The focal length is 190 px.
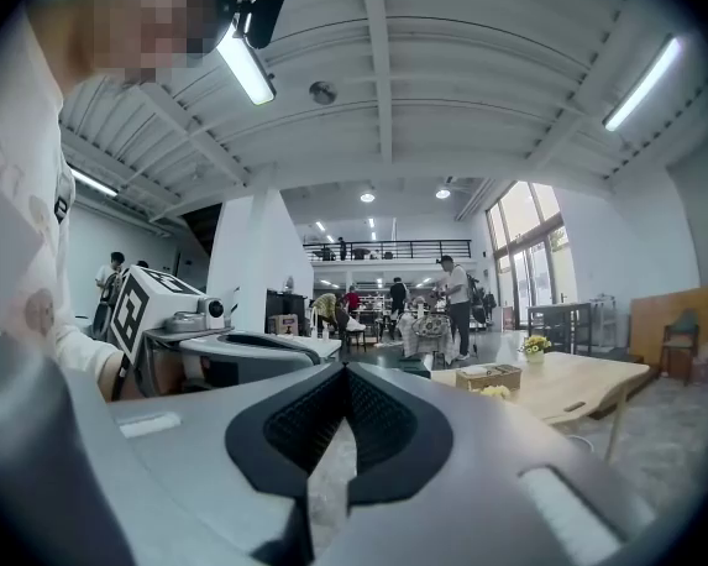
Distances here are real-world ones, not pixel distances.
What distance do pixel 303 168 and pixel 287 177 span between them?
23.5 centimetres

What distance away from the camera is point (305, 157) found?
76.22 inches

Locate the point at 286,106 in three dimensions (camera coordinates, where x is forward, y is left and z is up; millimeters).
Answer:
(1237, 619, 1606)

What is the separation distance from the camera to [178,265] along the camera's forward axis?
3617 millimetres

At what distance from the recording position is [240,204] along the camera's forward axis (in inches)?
97.26

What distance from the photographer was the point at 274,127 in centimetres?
146.1

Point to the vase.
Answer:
(533, 347)

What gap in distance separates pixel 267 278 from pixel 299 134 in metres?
1.664

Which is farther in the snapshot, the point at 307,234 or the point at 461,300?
the point at 307,234

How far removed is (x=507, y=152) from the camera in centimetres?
156.6

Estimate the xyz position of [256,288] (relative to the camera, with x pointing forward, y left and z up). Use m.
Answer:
(1.921, 1.077, -0.070)

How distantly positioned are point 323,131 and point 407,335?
106.85 inches

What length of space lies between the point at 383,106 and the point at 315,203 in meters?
6.813

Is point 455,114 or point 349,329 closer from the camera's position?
point 455,114

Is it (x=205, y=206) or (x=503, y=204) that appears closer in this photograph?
(x=205, y=206)

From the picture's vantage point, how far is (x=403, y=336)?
102.10 inches

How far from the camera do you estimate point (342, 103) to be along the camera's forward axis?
4.083 ft

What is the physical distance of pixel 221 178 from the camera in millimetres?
2117
